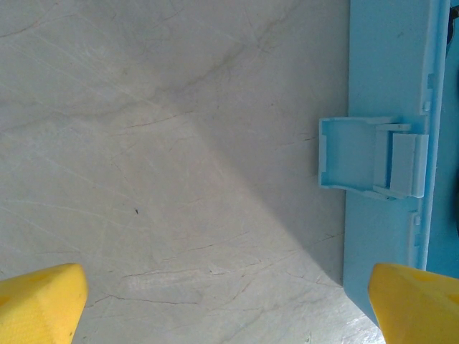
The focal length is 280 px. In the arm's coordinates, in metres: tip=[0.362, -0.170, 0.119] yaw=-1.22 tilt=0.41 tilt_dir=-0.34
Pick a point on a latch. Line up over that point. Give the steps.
Latch: pixel (365, 165)
Spot straight below the gripper: (186, 206)
Error right in the picture ≈ 0.104 m
Error up in the picture ≈ 0.027 m
Picture right, in the arm's axes = (cos(yaw), sin(yaw)) = (cos(-1.22), sin(-1.22)) = (0.344, -0.939)
Picture up, in the arm's axes = (-sin(yaw), cos(yaw)) = (0.939, 0.344)
Move = error right × picture right + error up × picture up = 0.104 × (0.344, -0.939) + 0.027 × (0.939, 0.344) = (0.061, -0.088) m
Target = tip + move = (0.362, -0.170) + (0.061, -0.088) = (0.423, -0.258) m
Length of the move = √(0.061² + (-0.088)²) = 0.107 m
Lined up before moving (within 0.02 m)? 0.107 ≥ 0.02, so no
